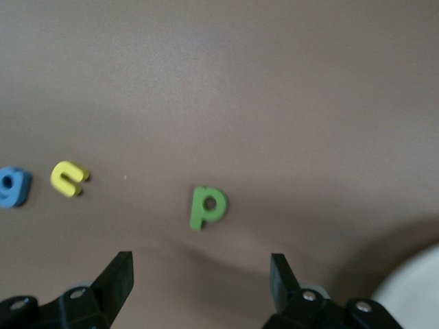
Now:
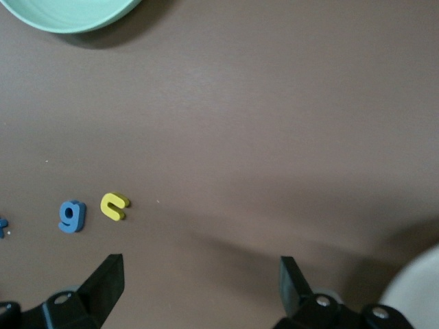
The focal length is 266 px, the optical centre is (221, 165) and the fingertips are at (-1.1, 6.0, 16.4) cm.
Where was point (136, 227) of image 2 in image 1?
[94, 206]
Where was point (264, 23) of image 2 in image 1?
out of view
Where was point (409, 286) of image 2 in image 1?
[397, 294]
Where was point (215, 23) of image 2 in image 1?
out of view
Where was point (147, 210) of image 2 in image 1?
[111, 186]
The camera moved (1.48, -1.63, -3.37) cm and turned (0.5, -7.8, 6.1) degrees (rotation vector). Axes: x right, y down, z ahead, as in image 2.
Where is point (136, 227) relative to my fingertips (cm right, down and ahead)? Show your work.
In image 1: (94, 206)
Lens distortion: small
Corrected for the turn = (94, 206) rotated by (-0.5, 7.8, -6.1) degrees = (141, 217)
Shift in y = 217 - 227 = -10 px
Pixels from centre = 217 - 165 = 52 px
Depth = (focal length * move down - pixels from centre * move ahead) / shift = (266 * (-1.63) - 52 * (-3.37)) / (-10) = (-433.58 - (-175.24)) / (-10) = -258.34 / (-10) = 25.8 cm
Right of the camera = (x - centre x) * depth / focal length = (136 - 221) * 25.8 / 266 = -8.2 cm
Down from the camera = (y - centre y) * depth / focal length = (227 - 165) * 25.8 / 266 = 6.0 cm
From the fingertips = (right, down, depth) - fingertips = (-8.2, 6.0, 25.8) - (-1.1, 6.0, 16.4) = (-7.1, 0.0, 9.4) cm
Between the fingers? no
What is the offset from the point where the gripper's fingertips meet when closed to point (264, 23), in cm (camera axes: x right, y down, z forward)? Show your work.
In image 1: out of view, so can't triangulate
Depth: about 21.4 cm
Right of the camera = (x - centre x) * depth / focal length = (264 - 221) * 21.4 / 266 = 3.5 cm
Down from the camera = (y - centre y) * depth / focal length = (23 - 165) * 21.4 / 266 = -11.4 cm
From the fingertips = (right, down, depth) - fingertips = (3.5, -11.4, 21.4) - (-1.1, 6.0, 16.4) = (4.6, -17.4, 5.0) cm
Between the fingers? no
